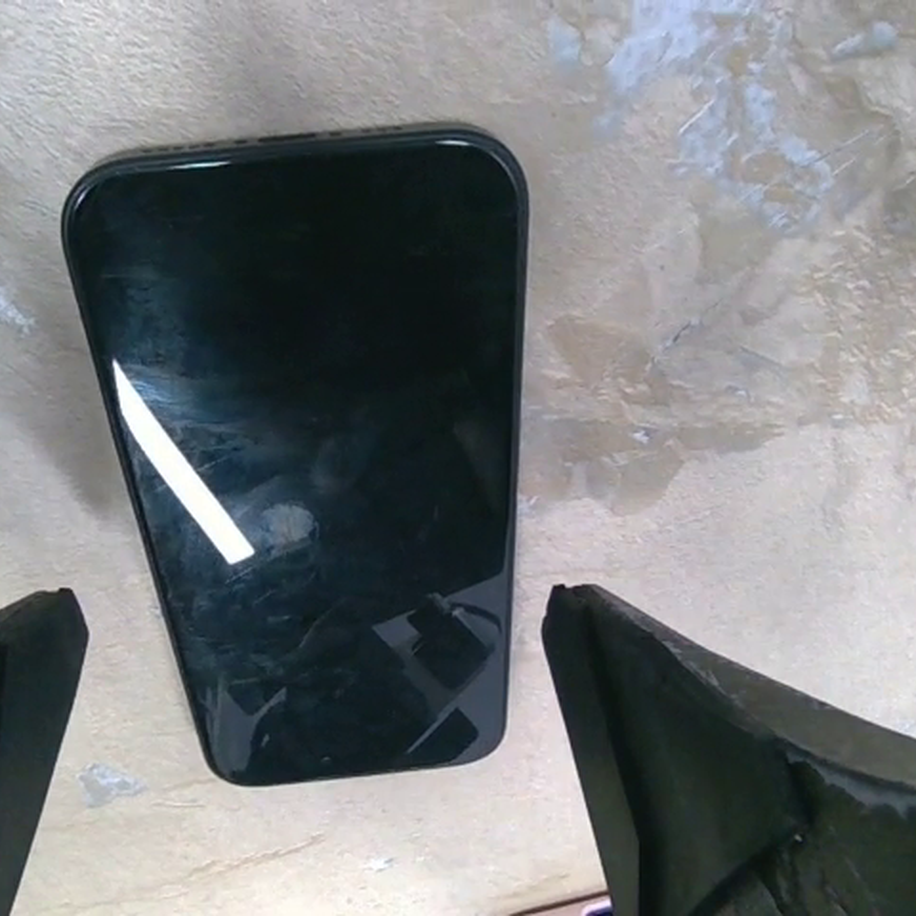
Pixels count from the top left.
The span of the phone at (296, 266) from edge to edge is 71mm.
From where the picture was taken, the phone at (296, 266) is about 128mm away.
